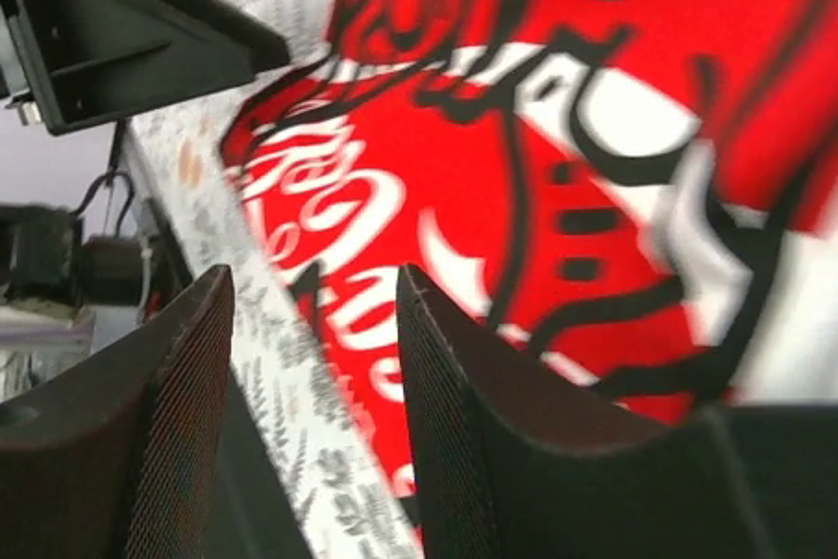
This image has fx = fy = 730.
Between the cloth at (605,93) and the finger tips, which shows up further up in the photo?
The cloth at (605,93)
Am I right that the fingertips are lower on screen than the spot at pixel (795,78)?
Yes
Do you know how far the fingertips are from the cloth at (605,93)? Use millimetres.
Around 92 millimetres
